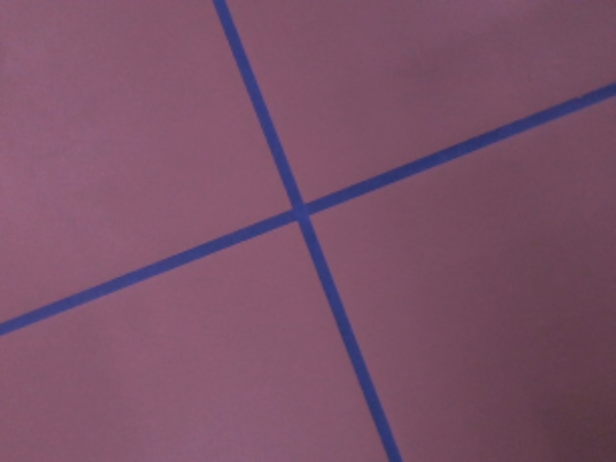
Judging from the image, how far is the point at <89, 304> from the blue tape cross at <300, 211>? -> 19.4 centimetres.
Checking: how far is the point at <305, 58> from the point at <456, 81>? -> 12.1 centimetres.
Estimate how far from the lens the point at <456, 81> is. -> 35.2 centimetres.
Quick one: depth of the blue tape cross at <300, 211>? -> 36.1 centimetres.
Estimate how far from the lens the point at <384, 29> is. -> 35.7 centimetres.
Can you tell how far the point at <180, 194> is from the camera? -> 36.9 centimetres.
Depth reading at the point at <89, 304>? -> 37.5 centimetres.
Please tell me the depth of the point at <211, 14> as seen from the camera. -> 36.9 centimetres.
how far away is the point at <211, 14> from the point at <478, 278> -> 30.4 centimetres.
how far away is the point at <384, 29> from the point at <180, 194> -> 21.2 centimetres.
